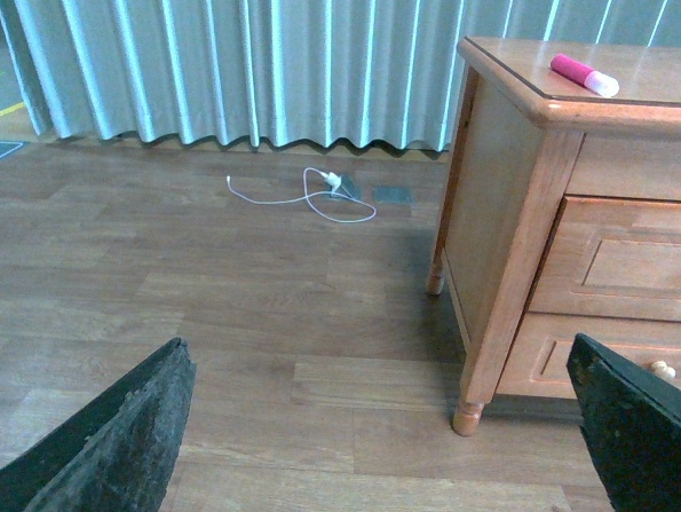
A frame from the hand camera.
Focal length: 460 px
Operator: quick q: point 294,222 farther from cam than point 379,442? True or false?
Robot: true
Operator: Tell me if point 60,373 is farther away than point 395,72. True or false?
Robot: false
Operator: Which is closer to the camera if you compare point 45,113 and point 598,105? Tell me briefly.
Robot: Of point 45,113 and point 598,105, the shallower in depth is point 598,105.
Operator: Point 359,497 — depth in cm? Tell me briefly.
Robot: The depth of point 359,497 is 61.2 cm.
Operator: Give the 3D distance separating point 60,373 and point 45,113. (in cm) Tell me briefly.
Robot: Between point 60,373 and point 45,113, the distance is 129.5 cm.
